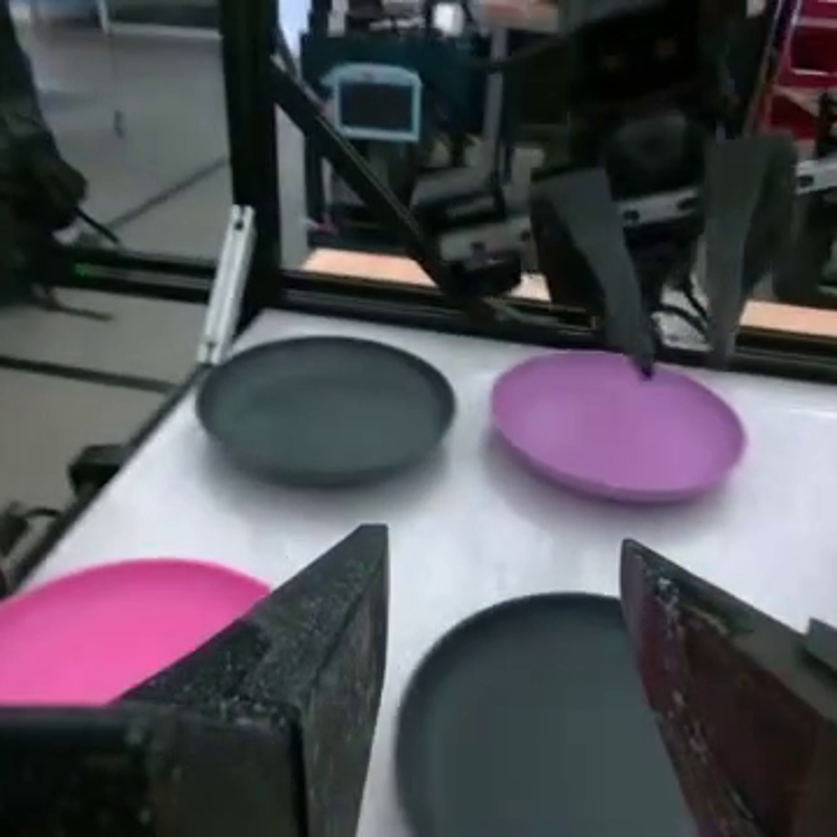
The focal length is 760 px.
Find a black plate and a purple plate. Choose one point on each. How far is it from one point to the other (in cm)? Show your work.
Black plate: pixel (322, 408), depth ≈ 59.3 cm
Purple plate: pixel (628, 438), depth ≈ 58.5 cm
Offset in the image plane ≈ 24.0 cm
Depth offset = 59.3 - 58.5 = 0.8 cm
Total distance = sqrt(offset in the image plane^2 + depth offset^2) = sqrt(24.0^2 + 0.8^2) = 24.0 cm
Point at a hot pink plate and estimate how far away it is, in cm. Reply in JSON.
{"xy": [75, 640], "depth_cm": 38.3}
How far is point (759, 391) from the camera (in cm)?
66.8
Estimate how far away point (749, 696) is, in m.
0.070
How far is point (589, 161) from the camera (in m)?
0.277
